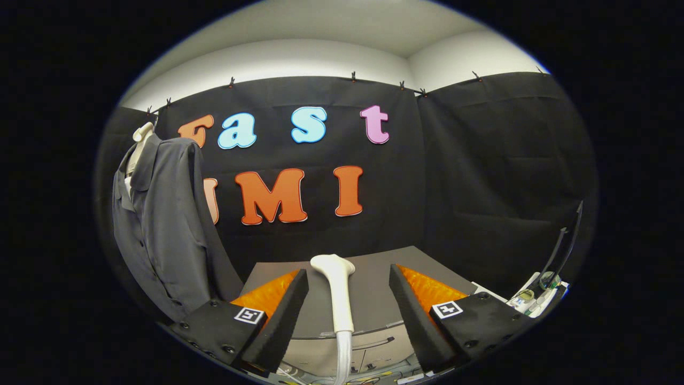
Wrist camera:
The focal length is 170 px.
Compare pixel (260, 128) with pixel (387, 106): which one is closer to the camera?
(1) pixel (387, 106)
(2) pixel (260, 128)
2
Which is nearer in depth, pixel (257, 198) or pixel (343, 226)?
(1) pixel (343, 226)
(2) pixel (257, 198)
2
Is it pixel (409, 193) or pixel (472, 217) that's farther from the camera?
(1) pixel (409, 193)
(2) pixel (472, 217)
1
